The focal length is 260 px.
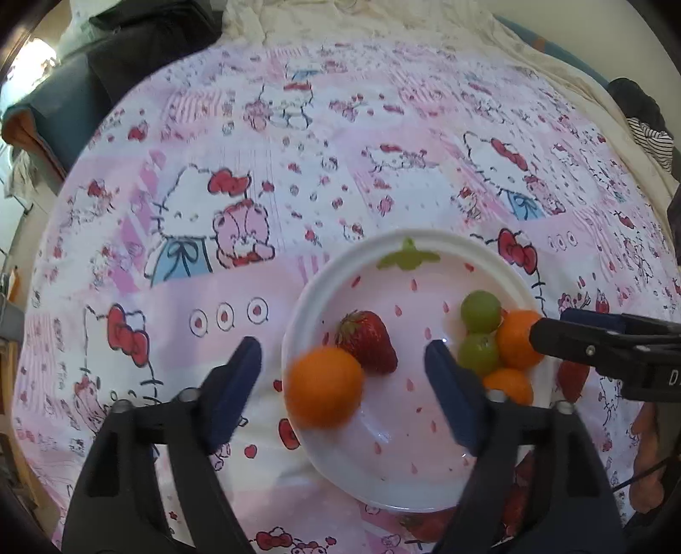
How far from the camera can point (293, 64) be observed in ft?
1.159

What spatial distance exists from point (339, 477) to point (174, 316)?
145 mm

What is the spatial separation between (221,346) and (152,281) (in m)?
0.072

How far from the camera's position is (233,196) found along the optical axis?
19.8 cm

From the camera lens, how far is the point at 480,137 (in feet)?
0.881

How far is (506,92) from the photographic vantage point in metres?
0.372

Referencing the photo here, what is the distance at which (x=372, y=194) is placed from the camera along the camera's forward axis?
214 millimetres

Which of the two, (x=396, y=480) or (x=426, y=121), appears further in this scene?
(x=426, y=121)

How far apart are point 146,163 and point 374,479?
332 millimetres

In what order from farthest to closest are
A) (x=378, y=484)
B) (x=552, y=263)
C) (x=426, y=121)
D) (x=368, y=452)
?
1. (x=426, y=121)
2. (x=552, y=263)
3. (x=368, y=452)
4. (x=378, y=484)

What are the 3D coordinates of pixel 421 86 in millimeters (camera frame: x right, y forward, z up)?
(123, 319, 291)

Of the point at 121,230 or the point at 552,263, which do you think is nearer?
the point at 121,230

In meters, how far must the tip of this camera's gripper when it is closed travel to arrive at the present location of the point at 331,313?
0.039

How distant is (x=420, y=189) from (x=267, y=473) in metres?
0.249

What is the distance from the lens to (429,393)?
0.528 ft

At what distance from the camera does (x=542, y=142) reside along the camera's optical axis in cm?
28.9

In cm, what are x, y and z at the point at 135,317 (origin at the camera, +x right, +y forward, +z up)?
(-14.5, 14.0, -3.1)

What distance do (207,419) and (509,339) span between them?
0.174 m

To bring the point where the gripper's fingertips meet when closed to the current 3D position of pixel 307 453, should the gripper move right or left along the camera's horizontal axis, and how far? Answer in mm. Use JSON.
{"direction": "left", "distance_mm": 18}

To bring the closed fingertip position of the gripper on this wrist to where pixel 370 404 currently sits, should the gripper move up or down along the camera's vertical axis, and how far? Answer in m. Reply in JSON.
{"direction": "down", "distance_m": 0.050}

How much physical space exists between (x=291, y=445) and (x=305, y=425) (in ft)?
0.091

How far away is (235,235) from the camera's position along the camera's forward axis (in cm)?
17.6

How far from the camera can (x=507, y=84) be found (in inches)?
16.06

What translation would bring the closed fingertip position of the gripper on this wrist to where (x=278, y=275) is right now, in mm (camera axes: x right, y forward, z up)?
(-42, 41, 34)

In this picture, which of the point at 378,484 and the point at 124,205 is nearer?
the point at 378,484

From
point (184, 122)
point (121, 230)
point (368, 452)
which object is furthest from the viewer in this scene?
point (184, 122)

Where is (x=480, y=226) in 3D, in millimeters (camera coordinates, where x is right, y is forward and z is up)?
(120, 203, 40)
